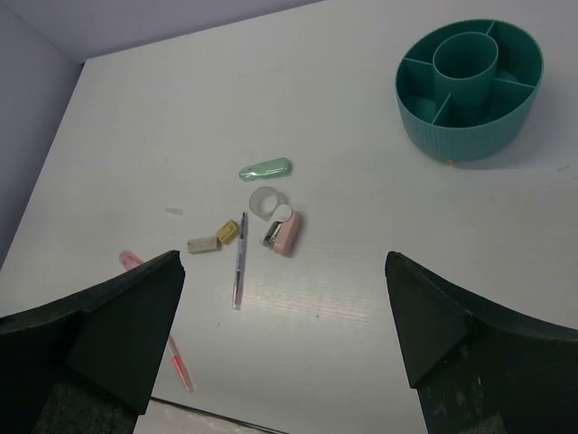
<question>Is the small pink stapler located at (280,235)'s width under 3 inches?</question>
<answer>yes</answer>
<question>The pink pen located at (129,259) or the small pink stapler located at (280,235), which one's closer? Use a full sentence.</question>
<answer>Measured from the camera, the closer of the small pink stapler located at (280,235) and the pink pen located at (129,259) is the small pink stapler.</answer>
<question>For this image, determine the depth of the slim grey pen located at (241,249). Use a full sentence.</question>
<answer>Looking through the camera, the slim grey pen located at (241,249) is about 52 centimeters away.</answer>
